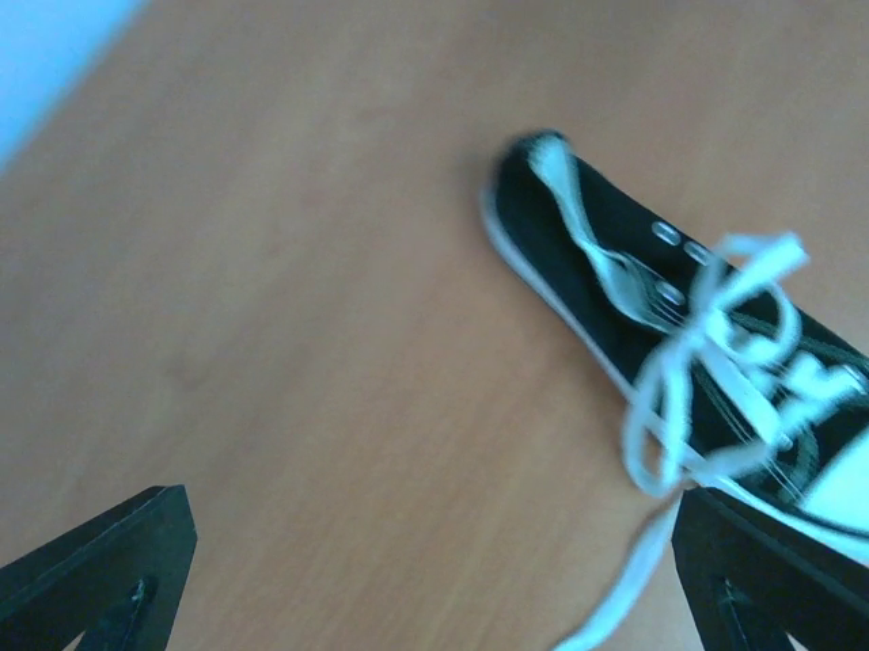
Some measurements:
lateral move to align with the shoe located at (750, 393): right 12.5cm
gripper advance to level with the shoe located at (750, 393): 10.7cm
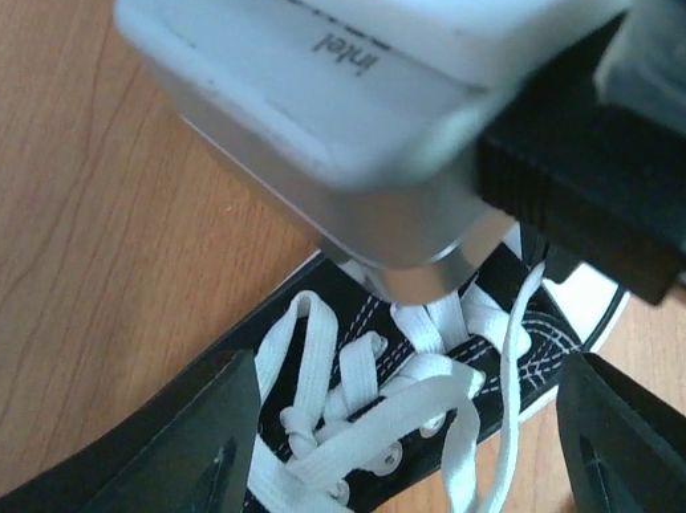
lateral move to align with the shoe located at (340, 450): left 1.6cm
gripper advance to level with the shoe located at (340, 450): 1.4cm
